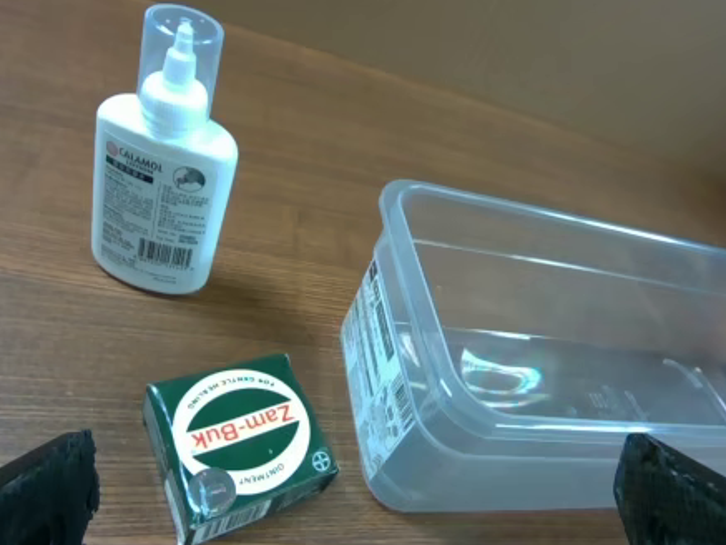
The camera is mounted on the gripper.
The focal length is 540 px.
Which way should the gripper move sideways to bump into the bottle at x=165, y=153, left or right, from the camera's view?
Left

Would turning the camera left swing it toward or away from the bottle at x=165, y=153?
Toward

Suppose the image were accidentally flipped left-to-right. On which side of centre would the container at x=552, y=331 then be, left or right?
Left

